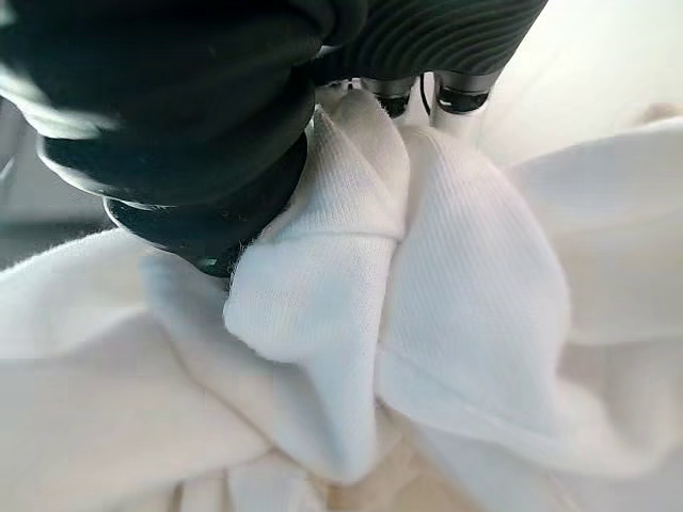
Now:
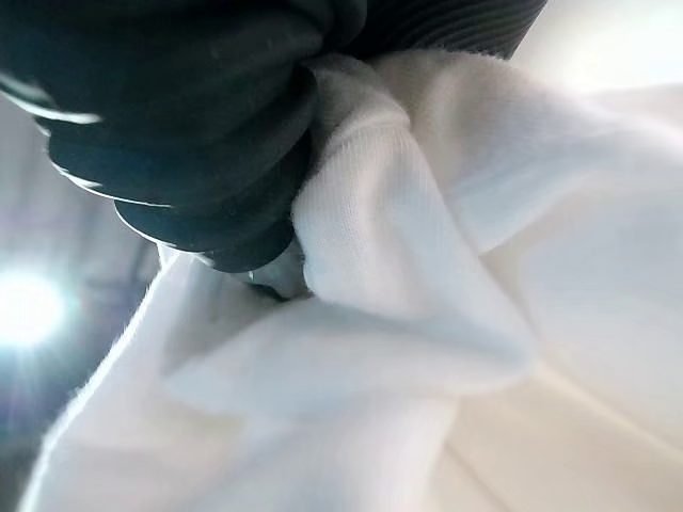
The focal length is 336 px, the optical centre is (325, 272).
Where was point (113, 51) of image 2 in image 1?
on the gripper
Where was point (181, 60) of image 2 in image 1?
on the gripper
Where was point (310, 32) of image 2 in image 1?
on the gripper
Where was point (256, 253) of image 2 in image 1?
moved
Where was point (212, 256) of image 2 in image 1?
on the gripper
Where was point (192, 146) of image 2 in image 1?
on the gripper
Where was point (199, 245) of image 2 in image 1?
on the gripper
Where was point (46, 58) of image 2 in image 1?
on the gripper
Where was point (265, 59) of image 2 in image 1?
on the gripper
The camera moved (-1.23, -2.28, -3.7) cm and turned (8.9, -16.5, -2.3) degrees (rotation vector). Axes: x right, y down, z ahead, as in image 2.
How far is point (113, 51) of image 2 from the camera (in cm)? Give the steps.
Match in image 1: it moves with the camera, so can't triangulate
Depth ≈ 4.2 cm
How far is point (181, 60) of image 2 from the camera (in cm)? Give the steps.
Match in image 1: it moves with the camera, so can't triangulate
Depth ≈ 5.0 cm
